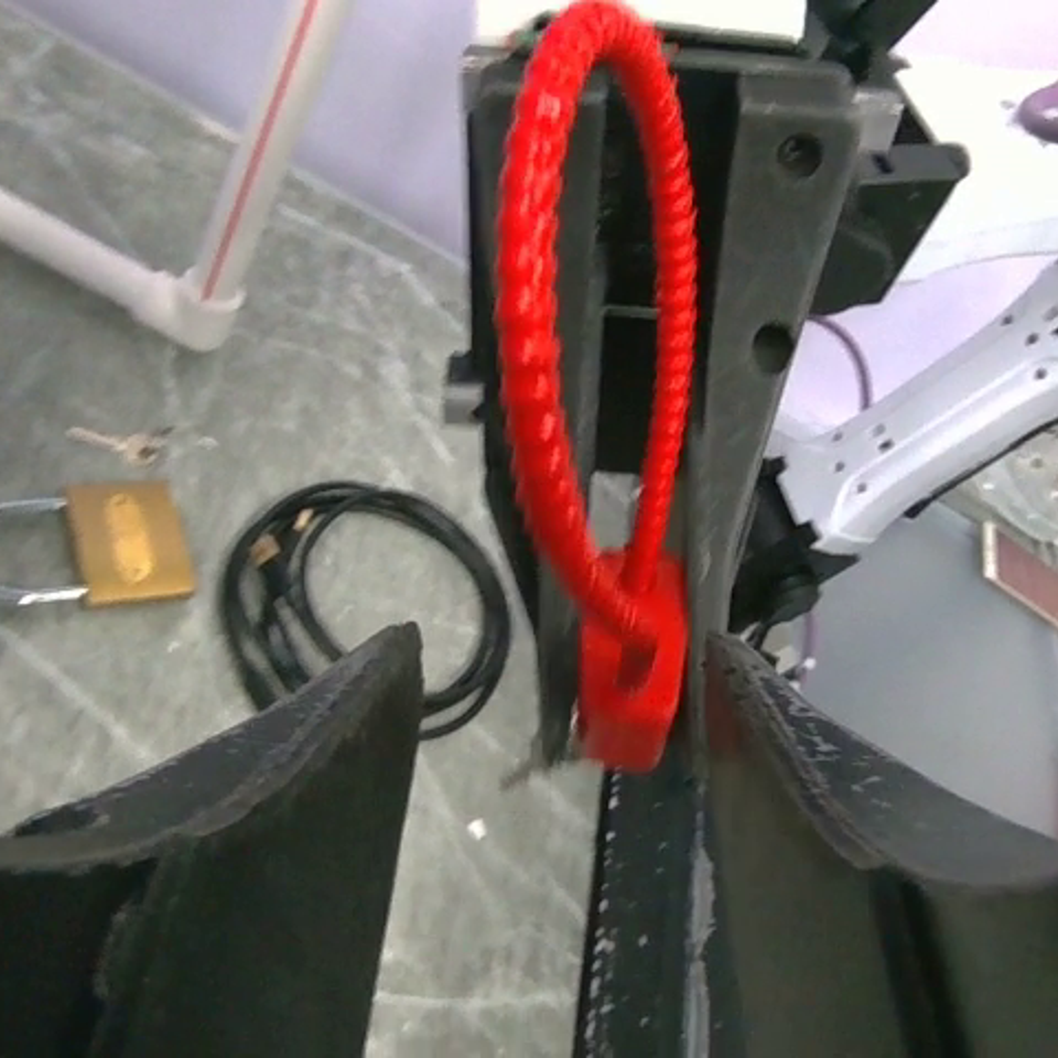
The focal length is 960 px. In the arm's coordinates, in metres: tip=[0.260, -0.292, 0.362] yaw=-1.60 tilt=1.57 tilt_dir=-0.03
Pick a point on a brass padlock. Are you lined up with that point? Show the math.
Brass padlock: at (133, 560)
Where the gripper would land, going straight down: (562, 646)
Offset right in the picture ~ -0.074 m
Offset up in the picture ~ 0.201 m
Picture right, in the arm's axes = (cos(yaw), sin(yaw)) = (cos(-1.60), sin(-1.60)) = (-0.029, -1.000)
Picture up, in the arm's axes = (-sin(yaw), cos(yaw)) = (1.000, -0.029)
Move = offset right * picture right + offset up * picture up = -0.074 * (-0.029, -1.000) + 0.201 * (1.000, -0.029) = (0.203, 0.068) m
New position = tip + move = (0.260, -0.292) + (0.203, 0.068) = (0.463, -0.224) m
Distance to move = sqrt(0.203**2 + 0.068**2) = 0.214 m
Lined up (within 0.02 m)? 0.214 >= 0.02, so no
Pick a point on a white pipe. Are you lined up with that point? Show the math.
White pipe: at (236, 199)
Where the gripper would land, going straight down: (562, 646)
Offset right in the picture ~ -0.088 m
Offset up in the picture ~ 0.352 m
Picture right, in the arm's axes = (cos(yaw), sin(yaw)) = (cos(-1.60), sin(-1.60)) = (-0.029, -1.000)
Picture up, in the arm's axes = (-sin(yaw), cos(yaw)) = (1.000, -0.029)
Move = offset right * picture right + offset up * picture up = -0.088 * (-0.029, -1.000) + 0.352 * (1.000, -0.029) = (0.355, 0.078) m
New position = tip + move = (0.260, -0.292) + (0.355, 0.078) = (0.615, -0.214) m
Distance to move = sqrt(0.355**2 + 0.078**2) = 0.363 m
Lined up (within 0.02 m)? 0.363 >= 0.02, so no
